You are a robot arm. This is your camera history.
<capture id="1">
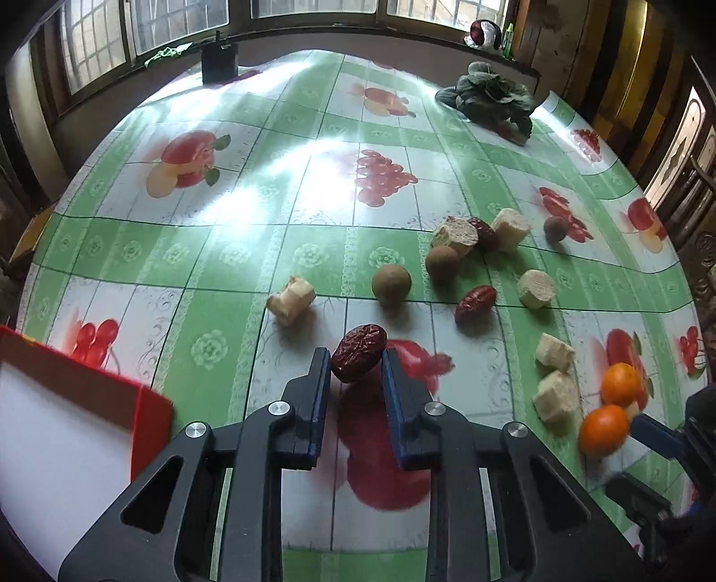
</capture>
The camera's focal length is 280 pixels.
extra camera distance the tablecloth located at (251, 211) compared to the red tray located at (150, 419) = 10.7 cm.
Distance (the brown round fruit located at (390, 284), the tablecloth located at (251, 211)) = 12.6 cm.
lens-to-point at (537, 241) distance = 20.1 cm.
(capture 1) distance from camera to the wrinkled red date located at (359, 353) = 11.6 cm.
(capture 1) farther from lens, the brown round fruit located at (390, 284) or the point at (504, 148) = The point at (504, 148).
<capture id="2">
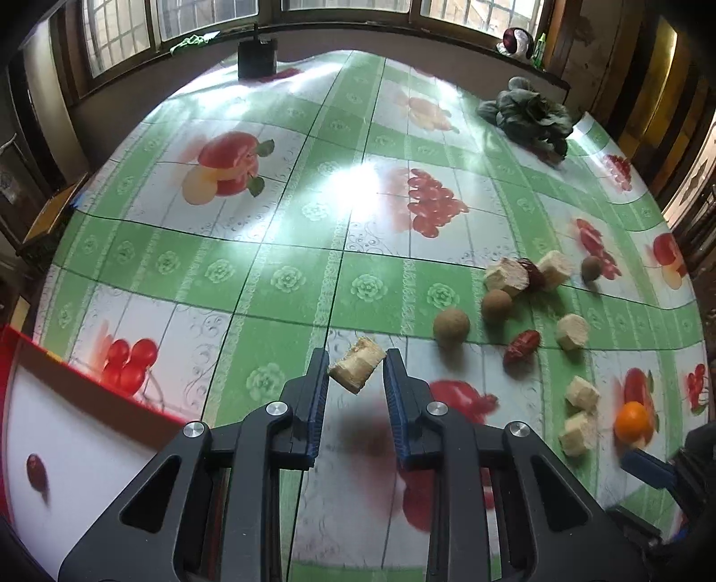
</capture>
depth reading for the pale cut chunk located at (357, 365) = 11.1 cm.
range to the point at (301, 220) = 20.4 cm.
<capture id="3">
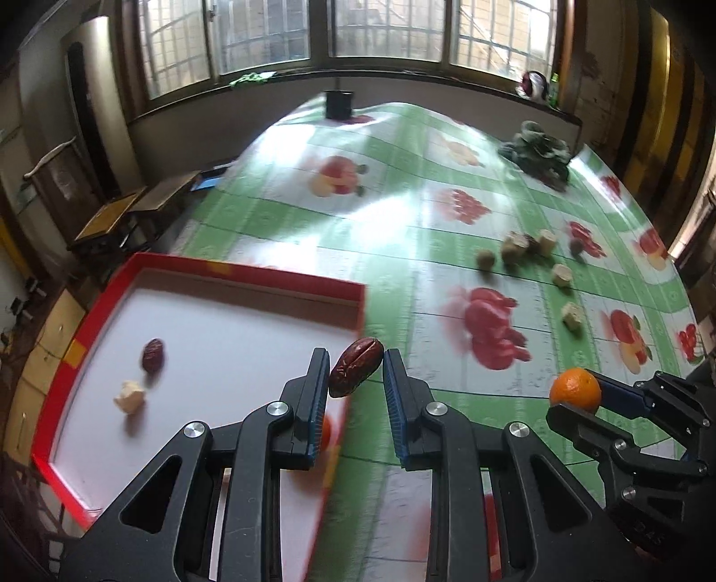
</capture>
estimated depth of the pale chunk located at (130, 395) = 14.1 cm.
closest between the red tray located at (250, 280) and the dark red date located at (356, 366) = The dark red date.
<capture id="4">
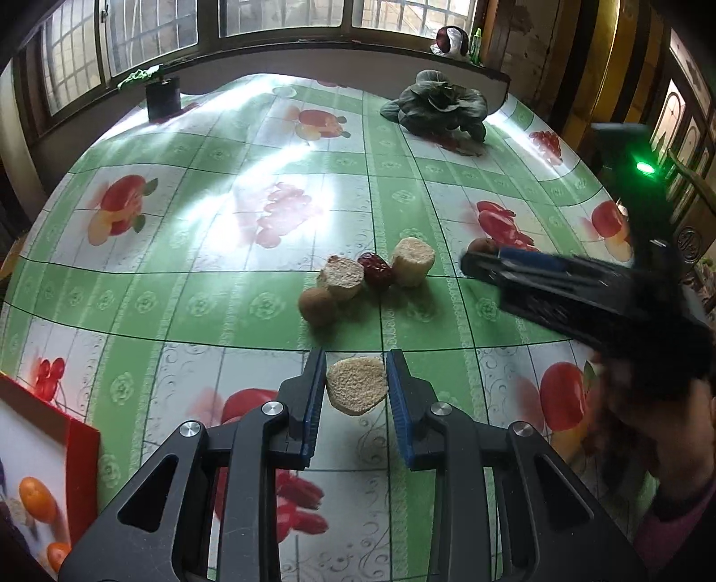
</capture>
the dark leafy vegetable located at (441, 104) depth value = 33.8 cm.
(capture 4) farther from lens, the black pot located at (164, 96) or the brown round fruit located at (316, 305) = The black pot.
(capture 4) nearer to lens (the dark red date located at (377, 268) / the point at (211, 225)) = The dark red date located at (377, 268).
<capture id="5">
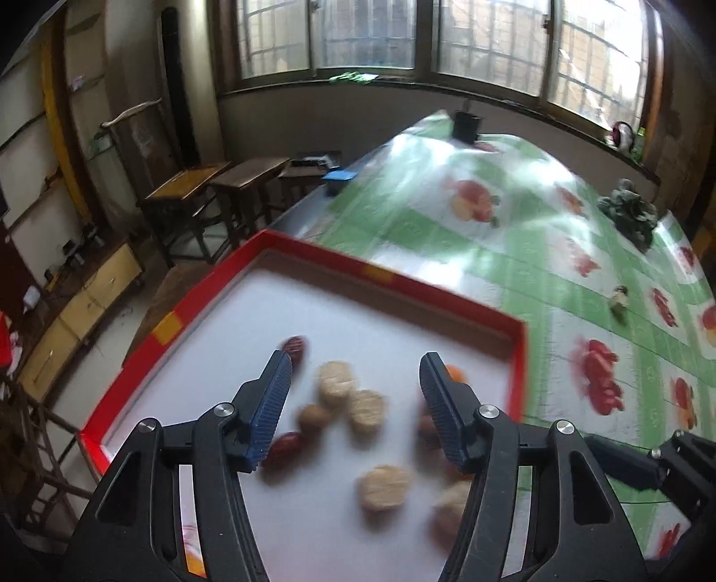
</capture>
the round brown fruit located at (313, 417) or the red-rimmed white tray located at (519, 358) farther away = The red-rimmed white tray.
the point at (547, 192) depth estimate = 40.1 cm.
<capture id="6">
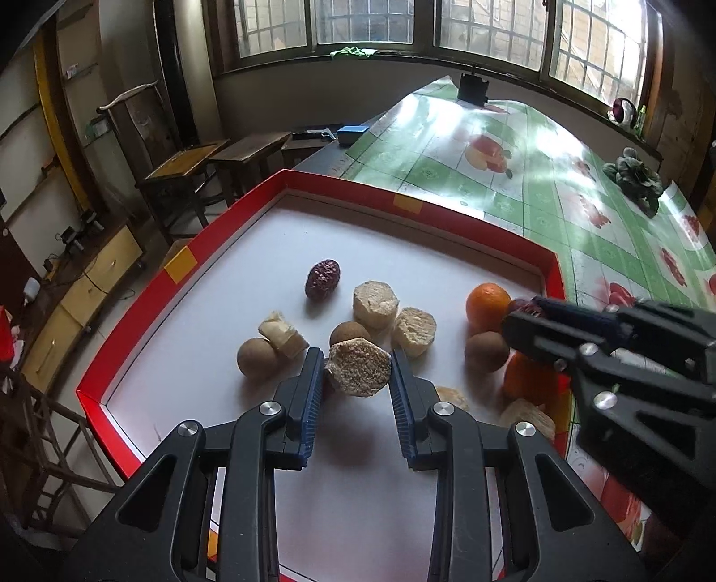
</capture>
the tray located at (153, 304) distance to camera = 15.5 cm.
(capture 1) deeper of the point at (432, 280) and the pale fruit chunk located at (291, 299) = The point at (432, 280).
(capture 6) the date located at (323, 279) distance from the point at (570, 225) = 30.7 cm.
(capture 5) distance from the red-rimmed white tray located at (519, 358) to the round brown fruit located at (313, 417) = 15.8 cm.
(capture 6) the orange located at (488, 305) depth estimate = 14.5 cm.
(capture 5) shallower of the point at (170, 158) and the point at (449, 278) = The point at (449, 278).
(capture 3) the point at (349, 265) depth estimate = 27.4 cm.
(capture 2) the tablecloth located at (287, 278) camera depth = 17.7 cm.
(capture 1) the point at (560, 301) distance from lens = 16.8 cm.
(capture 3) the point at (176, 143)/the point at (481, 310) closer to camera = The point at (481, 310).
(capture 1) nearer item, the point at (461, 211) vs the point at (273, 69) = The point at (461, 211).
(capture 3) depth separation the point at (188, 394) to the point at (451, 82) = 77.5 cm.
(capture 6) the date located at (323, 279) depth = 16.9 cm.
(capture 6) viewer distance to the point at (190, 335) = 15.9 cm.
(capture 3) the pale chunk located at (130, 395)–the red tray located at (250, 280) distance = 14.6 cm.
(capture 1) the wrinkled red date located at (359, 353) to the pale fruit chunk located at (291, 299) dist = 4.3 cm.
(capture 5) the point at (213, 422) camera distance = 6.8 cm.
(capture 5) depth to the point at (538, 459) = 5.6 cm.
